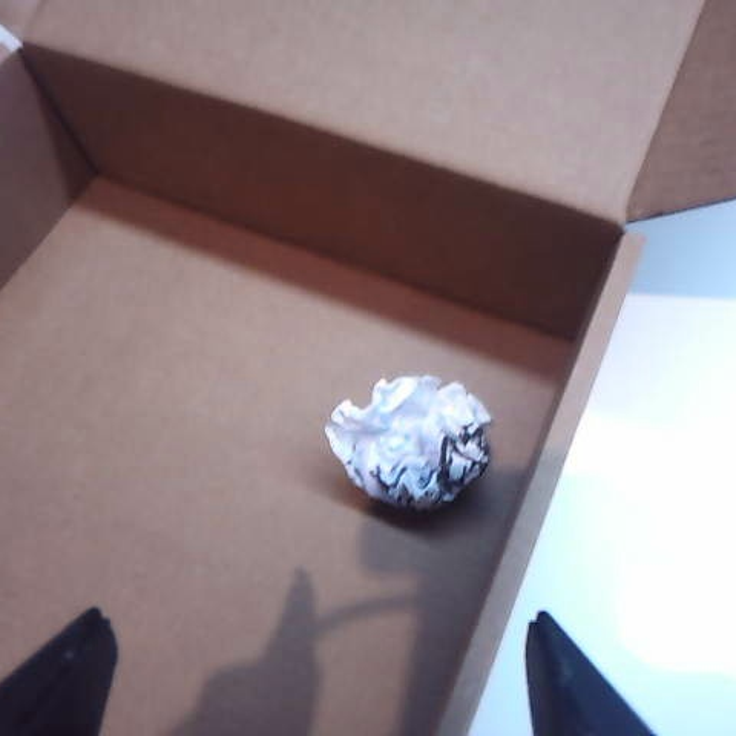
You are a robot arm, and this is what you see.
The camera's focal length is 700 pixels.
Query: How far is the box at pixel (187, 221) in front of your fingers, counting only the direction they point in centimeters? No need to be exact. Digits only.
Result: 18
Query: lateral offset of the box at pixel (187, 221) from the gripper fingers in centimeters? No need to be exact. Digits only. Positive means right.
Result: -7
